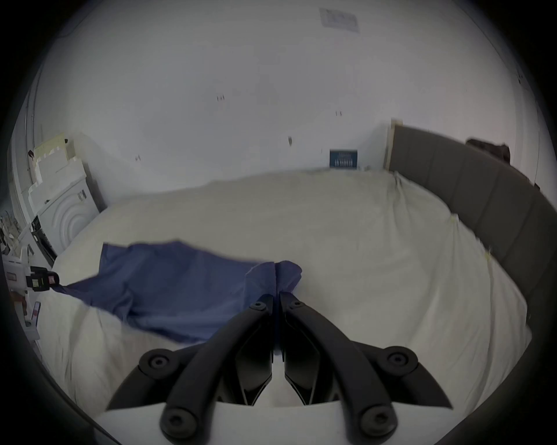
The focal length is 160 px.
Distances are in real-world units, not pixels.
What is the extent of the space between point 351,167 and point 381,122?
0.35 meters

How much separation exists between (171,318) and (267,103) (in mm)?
923

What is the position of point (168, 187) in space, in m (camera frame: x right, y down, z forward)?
(-0.720, -0.232, 0.911)

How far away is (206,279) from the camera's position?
301 millimetres

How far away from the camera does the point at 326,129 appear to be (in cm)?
78.4

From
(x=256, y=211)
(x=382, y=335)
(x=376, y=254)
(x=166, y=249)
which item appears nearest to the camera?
(x=382, y=335)

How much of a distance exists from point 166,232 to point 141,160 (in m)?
0.74

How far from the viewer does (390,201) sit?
50.6cm

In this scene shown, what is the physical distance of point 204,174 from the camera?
0.89m

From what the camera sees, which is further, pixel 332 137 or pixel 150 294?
pixel 332 137

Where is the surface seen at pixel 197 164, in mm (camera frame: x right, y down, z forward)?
(-476, -339, 851)

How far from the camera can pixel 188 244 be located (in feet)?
1.35

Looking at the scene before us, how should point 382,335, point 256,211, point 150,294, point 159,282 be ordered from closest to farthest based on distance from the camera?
point 382,335
point 150,294
point 159,282
point 256,211

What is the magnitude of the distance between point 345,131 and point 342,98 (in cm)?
19.1

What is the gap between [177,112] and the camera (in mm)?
663

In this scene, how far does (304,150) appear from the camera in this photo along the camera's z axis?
848 millimetres

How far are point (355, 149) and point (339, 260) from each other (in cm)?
79.1

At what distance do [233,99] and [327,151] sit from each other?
58.7cm

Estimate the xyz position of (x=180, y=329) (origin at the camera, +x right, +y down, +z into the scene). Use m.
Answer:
(-0.168, 0.183, 0.211)

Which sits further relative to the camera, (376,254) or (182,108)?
(182,108)

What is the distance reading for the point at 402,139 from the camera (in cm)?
62.7

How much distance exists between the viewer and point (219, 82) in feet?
1.98

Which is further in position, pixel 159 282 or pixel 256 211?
pixel 256 211
